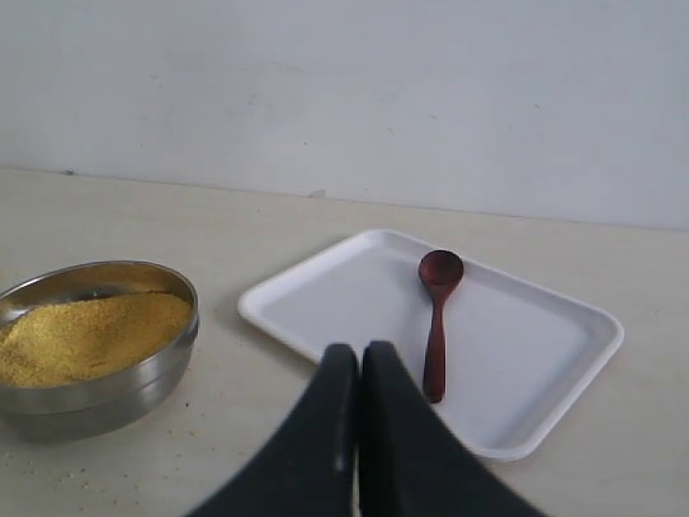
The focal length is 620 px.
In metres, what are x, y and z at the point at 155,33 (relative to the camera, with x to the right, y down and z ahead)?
(-0.208, -0.247, 0.685)

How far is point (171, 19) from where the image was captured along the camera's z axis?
671mm

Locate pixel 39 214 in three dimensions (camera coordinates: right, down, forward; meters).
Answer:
(-0.337, -0.050, 0.707)

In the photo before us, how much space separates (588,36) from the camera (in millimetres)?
565

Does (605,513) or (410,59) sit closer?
(605,513)

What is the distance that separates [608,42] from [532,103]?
8.7 cm

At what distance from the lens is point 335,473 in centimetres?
7.7

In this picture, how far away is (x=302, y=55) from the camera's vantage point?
0.651 meters

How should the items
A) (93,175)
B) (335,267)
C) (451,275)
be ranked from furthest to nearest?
(93,175)
(335,267)
(451,275)

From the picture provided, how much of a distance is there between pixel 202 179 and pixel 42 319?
0.356 m

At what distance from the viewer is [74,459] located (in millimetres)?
392

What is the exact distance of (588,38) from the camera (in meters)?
0.565

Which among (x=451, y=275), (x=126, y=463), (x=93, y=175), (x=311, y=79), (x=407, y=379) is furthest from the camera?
(x=93, y=175)

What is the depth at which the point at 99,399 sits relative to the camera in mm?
360

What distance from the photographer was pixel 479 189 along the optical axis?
0.676m

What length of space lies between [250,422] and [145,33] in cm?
47.4

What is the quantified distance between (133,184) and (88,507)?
1.614 feet

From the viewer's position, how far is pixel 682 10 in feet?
1.749

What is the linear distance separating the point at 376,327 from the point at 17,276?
33.6 cm

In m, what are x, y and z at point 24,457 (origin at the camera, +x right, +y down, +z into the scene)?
(-0.192, 0.119, 0.394)

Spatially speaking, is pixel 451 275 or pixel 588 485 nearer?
pixel 588 485

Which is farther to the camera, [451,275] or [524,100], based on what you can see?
[524,100]

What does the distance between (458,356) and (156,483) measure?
22.2 centimetres
